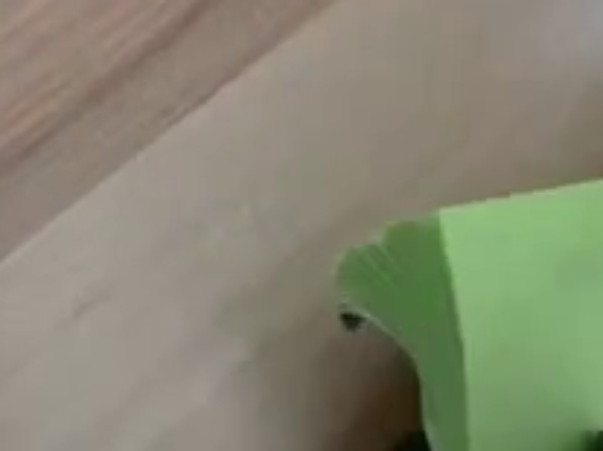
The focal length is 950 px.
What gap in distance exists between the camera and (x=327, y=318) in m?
0.107

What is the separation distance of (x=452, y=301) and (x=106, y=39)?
0.046 meters

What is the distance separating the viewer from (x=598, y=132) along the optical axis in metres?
0.134

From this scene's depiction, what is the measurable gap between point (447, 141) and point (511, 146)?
0.011m

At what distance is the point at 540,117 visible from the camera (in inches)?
5.10

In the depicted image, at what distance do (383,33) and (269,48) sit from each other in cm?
1.6

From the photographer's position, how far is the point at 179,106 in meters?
0.106

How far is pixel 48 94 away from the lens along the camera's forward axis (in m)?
0.100

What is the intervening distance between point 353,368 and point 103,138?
0.120 ft

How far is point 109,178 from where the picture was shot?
10.0 cm

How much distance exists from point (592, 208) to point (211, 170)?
0.043 m

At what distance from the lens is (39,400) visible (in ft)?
0.300

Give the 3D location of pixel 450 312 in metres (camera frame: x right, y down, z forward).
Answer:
(0.016, 0.009, 0.098)

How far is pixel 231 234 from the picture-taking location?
4.12 inches

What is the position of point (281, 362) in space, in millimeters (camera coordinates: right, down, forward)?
(-2, 15, 103)

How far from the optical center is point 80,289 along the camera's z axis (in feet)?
0.315

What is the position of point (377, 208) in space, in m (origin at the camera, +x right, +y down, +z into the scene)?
(0.009, -0.002, 0.114)
